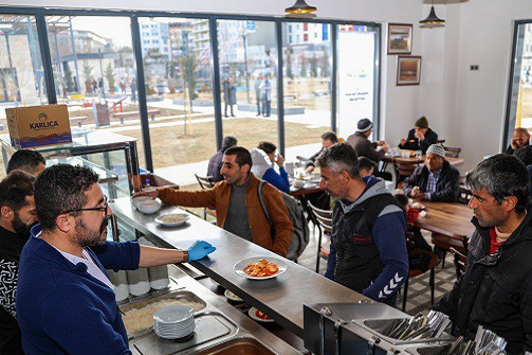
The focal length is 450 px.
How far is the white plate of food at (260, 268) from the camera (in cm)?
243.0
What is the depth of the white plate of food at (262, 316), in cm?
281.4
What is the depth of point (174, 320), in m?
2.555
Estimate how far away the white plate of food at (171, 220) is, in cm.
326.4
